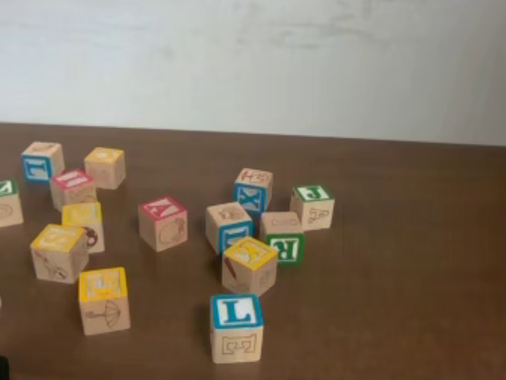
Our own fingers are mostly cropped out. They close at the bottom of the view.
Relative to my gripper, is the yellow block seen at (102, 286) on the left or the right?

left

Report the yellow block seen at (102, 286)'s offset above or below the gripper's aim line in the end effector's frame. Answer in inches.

down 4.8

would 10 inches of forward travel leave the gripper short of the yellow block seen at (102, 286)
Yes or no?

no

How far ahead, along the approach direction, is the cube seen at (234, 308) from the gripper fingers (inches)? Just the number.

7.0

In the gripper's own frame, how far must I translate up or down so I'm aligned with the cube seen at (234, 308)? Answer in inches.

down 5.0

